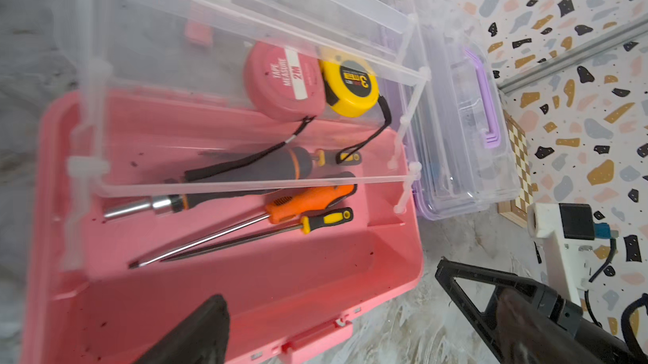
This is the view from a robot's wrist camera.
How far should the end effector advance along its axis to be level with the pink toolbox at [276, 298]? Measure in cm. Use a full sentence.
The approach-axis offset between the TCP and the pink toolbox at [276, 298] is 10.0 centimetres.
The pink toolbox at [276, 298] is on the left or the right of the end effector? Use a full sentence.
The side of the gripper that the pink toolbox at [276, 298] is on is the left.
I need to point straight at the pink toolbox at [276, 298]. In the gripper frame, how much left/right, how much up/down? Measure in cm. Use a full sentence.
In the gripper's own frame, pointing the fingers straight at the pink toolbox at [276, 298] calls for a shift of 8.0 centimetres left and 13.1 centimetres down.
